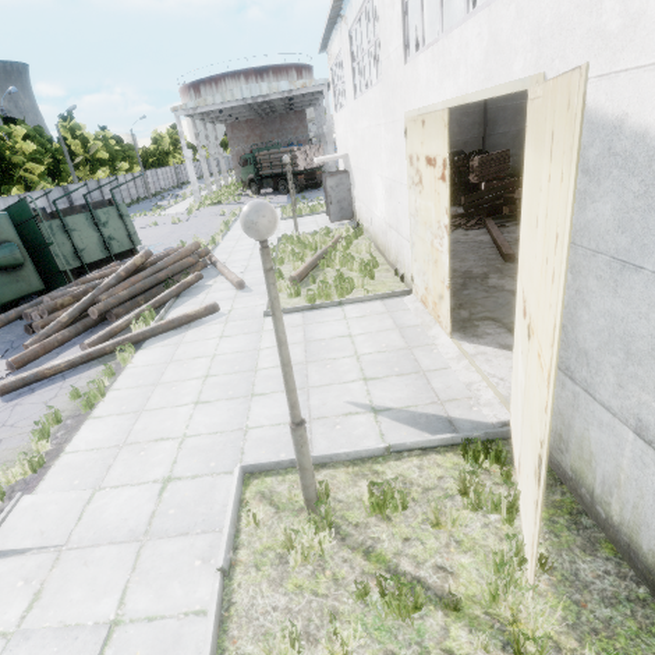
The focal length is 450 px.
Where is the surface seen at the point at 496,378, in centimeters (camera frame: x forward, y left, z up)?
(712, -260, -82)

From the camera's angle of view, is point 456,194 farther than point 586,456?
Yes

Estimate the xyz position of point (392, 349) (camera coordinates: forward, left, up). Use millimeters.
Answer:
(8747, -1221, -445)

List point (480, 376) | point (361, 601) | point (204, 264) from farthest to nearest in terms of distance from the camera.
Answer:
point (204, 264), point (480, 376), point (361, 601)

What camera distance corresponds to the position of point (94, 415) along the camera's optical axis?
7.71 m

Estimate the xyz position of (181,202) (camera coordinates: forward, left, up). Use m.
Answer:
(48.85, 16.15, 13.56)

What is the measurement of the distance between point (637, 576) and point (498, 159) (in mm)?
19513

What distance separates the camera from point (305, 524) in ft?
14.8

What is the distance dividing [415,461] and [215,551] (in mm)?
2650

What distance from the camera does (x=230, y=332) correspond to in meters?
10.7

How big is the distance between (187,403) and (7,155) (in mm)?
28083

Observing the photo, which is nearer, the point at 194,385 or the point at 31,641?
the point at 31,641

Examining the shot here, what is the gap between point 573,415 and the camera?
472 cm

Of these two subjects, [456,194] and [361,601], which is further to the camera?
[456,194]

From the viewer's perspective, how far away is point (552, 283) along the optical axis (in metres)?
3.01

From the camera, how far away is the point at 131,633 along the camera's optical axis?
12.7 feet

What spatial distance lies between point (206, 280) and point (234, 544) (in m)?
12.1

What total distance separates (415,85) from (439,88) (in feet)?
4.89

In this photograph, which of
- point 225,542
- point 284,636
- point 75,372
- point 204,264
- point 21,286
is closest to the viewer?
point 284,636

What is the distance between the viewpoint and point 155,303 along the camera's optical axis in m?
12.8

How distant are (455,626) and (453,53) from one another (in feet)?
23.3

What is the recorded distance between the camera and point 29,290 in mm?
14621

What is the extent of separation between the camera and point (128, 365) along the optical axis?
9.61m
